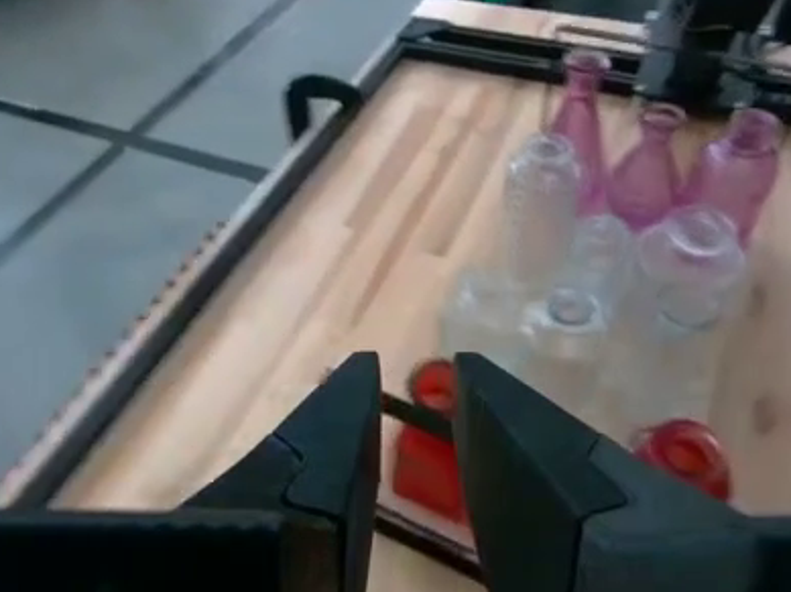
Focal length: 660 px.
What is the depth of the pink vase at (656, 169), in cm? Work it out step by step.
True size ≈ 4.7 cm
Edges: (628, 154), (680, 182)
Apparent size = √((680 - 628)² + (182 - 154)²) = 59 px
Distance = focal length · true size / apparent size = 660 · 4.7 / 59 = 52.6 cm
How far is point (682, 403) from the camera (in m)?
0.465
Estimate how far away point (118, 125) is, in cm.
241.6
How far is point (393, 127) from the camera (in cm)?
79.8
